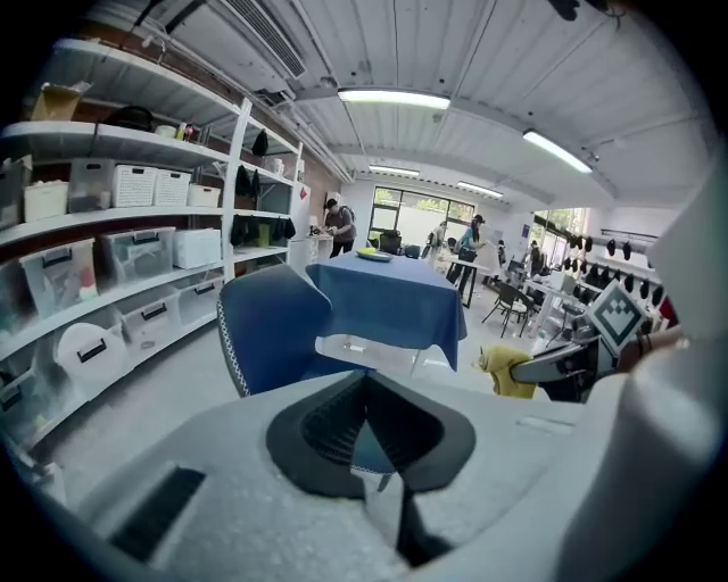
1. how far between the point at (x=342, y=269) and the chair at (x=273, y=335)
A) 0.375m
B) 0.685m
A
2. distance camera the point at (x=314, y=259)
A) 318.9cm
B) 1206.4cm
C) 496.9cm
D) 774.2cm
A
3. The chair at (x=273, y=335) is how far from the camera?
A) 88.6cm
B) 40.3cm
B
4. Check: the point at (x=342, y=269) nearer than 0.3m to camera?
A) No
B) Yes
A
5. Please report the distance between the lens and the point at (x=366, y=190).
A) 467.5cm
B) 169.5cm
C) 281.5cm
A
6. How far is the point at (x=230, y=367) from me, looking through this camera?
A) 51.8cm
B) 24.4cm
B
